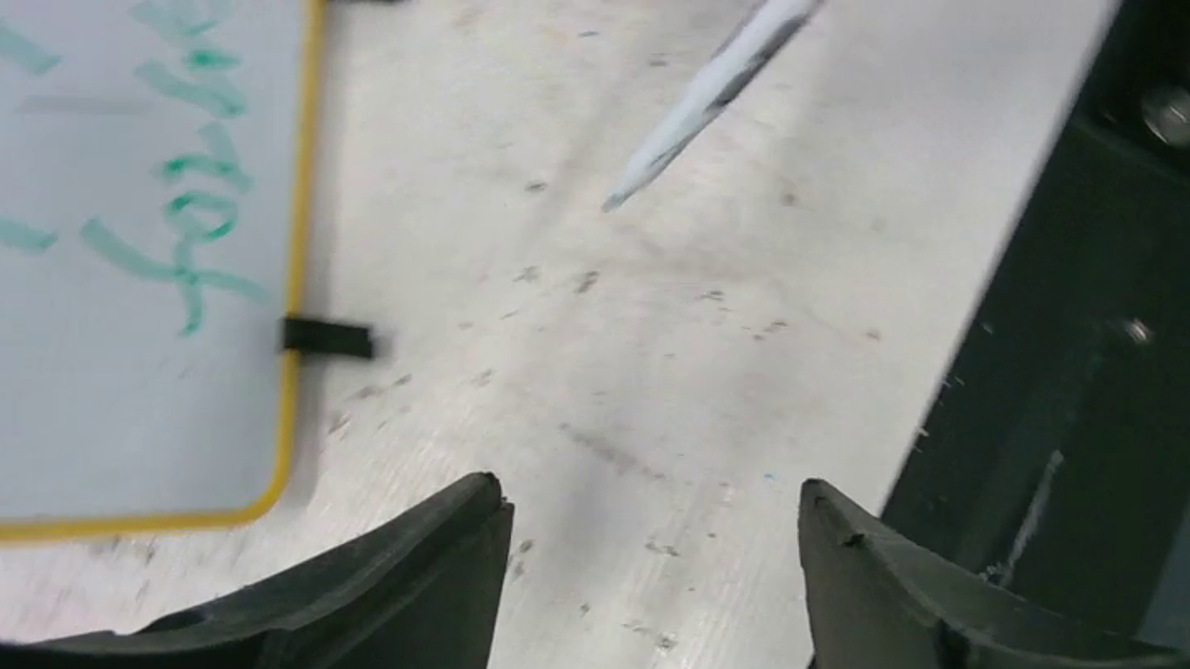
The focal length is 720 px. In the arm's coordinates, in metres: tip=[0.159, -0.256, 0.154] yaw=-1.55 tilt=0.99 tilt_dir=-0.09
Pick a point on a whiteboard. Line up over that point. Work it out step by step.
Whiteboard: pixel (145, 95)
Going straight down, the gripper lands at: (601, 484)
Offset right in the picture ≈ -0.143 m
Offset up in the picture ≈ 0.115 m
Picture right, in the arm's axes = (cos(yaw), sin(yaw)) = (cos(-1.55), sin(-1.55)) = (0.021, -1.000)
Picture up, in the arm's axes = (-sin(yaw), cos(yaw)) = (1.000, 0.021)
Move = offset right × picture right + offset up × picture up = -0.143 × (0.021, -1.000) + 0.115 × (1.000, 0.021) = (0.112, 0.145) m
Target = tip + move = (0.159, -0.256) + (0.112, 0.145) = (0.271, -0.111) m
Length of the move = √(0.112² + 0.145²) = 0.183 m
Lined up before moving (within 0.02 m)? 0.183 ≥ 0.02, so no
